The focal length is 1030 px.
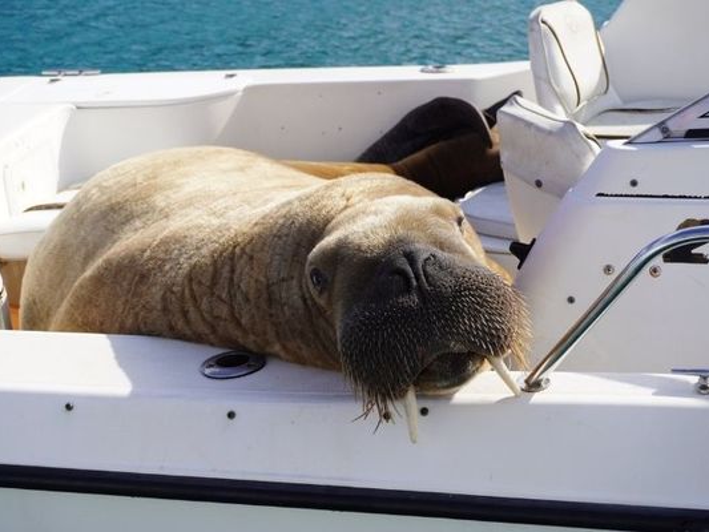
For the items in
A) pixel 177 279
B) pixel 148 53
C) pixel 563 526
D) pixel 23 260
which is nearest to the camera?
pixel 563 526

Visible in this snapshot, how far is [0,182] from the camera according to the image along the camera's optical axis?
383 centimetres

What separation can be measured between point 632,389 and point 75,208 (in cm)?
209

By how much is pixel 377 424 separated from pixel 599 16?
40.8ft

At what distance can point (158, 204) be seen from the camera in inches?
121

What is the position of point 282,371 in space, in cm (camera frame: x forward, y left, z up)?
(220, 15, -23)

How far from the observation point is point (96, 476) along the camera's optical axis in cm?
201

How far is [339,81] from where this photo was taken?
4437 millimetres

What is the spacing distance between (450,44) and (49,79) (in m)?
8.64

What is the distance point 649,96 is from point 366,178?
7.64 feet

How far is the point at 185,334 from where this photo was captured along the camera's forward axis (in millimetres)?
2511

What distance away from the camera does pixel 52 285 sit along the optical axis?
3248mm

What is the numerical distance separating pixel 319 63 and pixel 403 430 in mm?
10926

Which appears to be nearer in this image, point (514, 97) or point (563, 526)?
point (563, 526)

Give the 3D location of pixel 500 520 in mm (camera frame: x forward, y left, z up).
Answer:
(1863, -264, -460)

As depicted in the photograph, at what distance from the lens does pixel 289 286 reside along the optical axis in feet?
7.64

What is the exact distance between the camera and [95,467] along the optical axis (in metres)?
2.02

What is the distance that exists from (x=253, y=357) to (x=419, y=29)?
11839mm

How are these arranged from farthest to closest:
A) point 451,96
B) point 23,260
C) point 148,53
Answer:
point 148,53 → point 451,96 → point 23,260

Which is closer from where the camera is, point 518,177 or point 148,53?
point 518,177

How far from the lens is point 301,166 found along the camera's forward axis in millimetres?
3942

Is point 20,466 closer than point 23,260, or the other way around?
point 20,466

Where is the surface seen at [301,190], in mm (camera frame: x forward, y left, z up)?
(2701, 140, 198)
